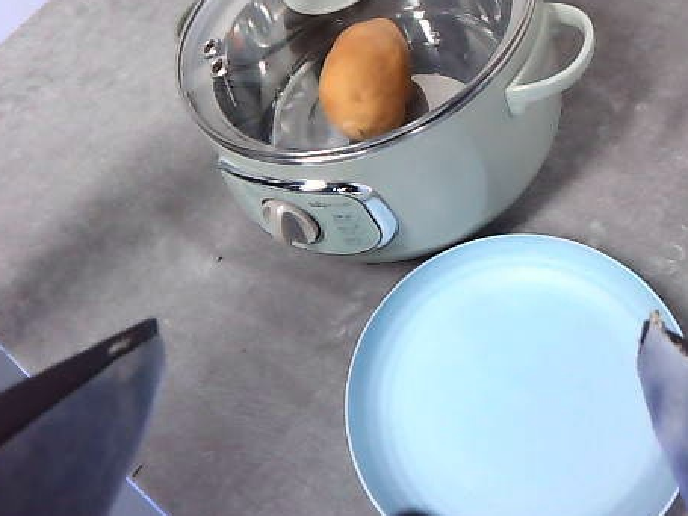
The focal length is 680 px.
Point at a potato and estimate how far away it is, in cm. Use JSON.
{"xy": [366, 88], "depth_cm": 45.5}
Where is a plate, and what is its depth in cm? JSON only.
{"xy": [498, 419], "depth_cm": 40.0}
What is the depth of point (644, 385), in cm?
12.9
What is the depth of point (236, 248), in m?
0.530
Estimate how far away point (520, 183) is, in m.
0.449
